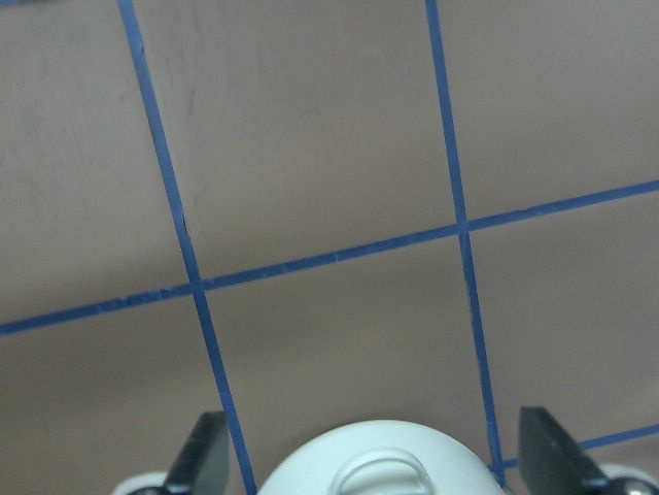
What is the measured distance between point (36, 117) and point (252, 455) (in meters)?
0.34

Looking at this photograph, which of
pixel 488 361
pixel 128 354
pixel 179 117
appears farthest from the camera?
pixel 488 361

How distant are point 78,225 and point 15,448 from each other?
0.20 m

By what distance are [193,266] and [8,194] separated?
15.1cm

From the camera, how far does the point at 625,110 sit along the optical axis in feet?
1.41

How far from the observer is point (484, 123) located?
41.5 cm

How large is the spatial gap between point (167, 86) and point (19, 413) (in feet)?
0.99

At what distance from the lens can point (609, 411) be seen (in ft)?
1.57

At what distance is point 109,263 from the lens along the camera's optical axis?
391 millimetres

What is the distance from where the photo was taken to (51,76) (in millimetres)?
363

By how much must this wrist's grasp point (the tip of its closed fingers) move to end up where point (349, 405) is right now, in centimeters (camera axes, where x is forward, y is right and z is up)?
(28.0, 0.3, -8.8)

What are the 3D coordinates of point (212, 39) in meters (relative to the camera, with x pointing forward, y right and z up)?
(0.375, -0.096, 0.163)

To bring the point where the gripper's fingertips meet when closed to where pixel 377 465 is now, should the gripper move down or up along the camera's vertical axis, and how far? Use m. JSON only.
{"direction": "down", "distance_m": 0.097}

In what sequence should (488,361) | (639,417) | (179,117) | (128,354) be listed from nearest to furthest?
(179,117) → (128,354) → (488,361) → (639,417)

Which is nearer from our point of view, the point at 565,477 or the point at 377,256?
the point at 565,477

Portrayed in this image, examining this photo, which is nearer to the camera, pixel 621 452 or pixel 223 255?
pixel 223 255

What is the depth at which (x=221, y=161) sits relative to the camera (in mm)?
390

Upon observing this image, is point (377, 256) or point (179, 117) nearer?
point (179, 117)

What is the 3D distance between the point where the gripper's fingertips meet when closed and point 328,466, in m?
0.23

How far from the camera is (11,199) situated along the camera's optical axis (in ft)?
1.22

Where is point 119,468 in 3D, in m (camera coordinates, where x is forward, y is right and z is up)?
(0.421, -0.190, -0.197)

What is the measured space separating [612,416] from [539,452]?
0.43 metres

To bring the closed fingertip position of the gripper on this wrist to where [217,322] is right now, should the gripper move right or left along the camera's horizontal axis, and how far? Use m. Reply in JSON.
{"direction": "left", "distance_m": 0.112}

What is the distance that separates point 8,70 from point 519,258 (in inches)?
17.68

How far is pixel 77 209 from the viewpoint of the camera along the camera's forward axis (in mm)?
381

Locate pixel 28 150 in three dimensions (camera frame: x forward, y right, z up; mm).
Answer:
(369, -238, 75)

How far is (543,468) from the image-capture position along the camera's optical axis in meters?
0.13
